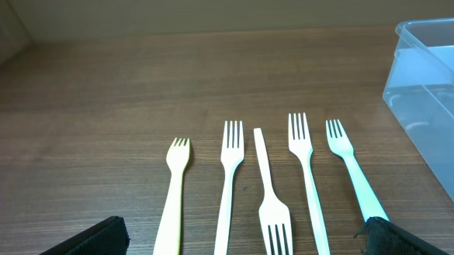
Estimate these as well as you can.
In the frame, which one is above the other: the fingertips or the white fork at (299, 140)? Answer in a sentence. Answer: In the frame, the white fork at (299, 140) is above the fingertips.
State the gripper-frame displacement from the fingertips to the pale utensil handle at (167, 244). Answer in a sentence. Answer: To touch the pale utensil handle at (167, 244), the robot must shift its gripper 7.1 cm to the left, 10.9 cm down and 8.8 cm forward.
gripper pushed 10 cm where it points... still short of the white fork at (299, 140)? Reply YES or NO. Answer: YES
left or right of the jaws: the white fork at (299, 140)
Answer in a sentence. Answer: The side of the gripper that the white fork at (299, 140) is on is the right.
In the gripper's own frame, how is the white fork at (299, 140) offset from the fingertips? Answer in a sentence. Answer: Shift 6.3 cm to the right, 6.2 cm down and 20.3 cm forward.
